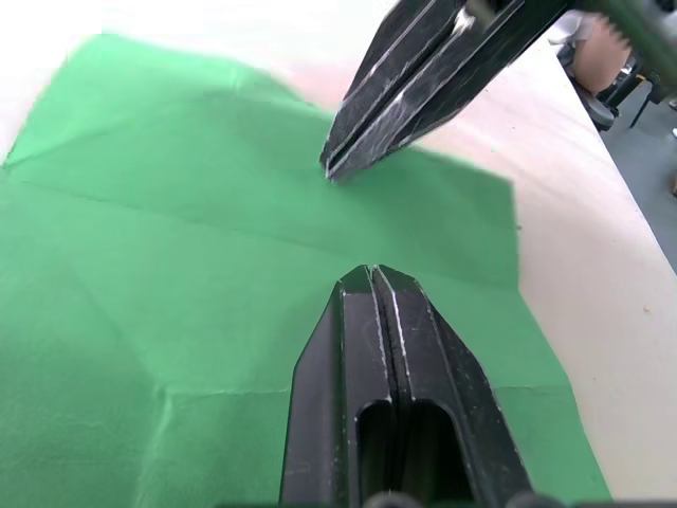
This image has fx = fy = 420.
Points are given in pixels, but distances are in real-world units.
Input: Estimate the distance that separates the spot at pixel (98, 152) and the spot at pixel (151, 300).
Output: roughly 1.8 in
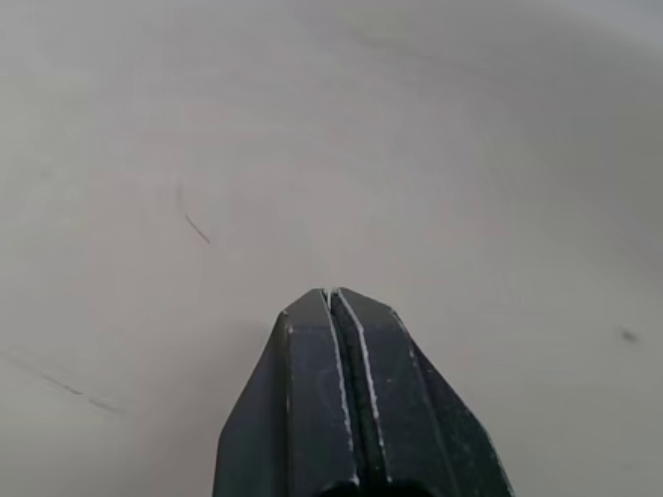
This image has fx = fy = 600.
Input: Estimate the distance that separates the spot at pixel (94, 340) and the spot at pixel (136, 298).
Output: roughly 0.5 in
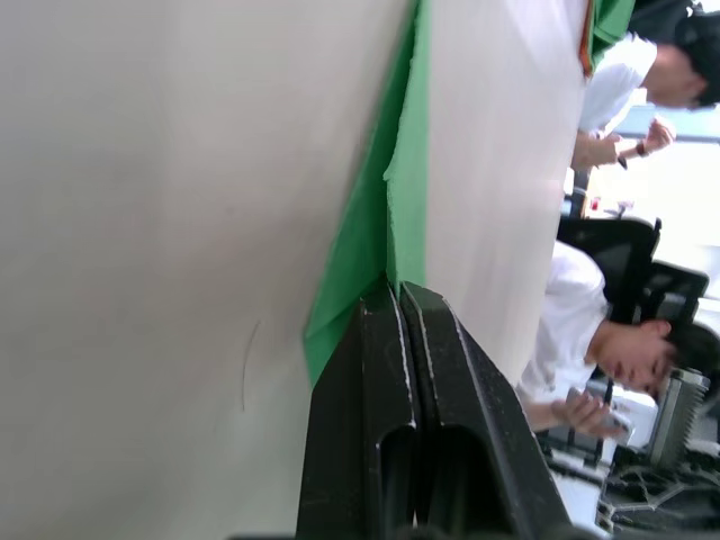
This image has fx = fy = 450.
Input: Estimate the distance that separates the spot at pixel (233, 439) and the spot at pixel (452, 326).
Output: roughly 2.2 in
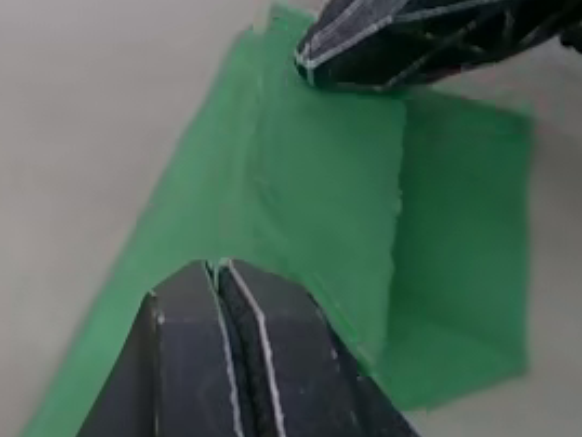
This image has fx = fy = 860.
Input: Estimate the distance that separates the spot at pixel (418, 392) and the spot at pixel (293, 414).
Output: roughly 3.6 in
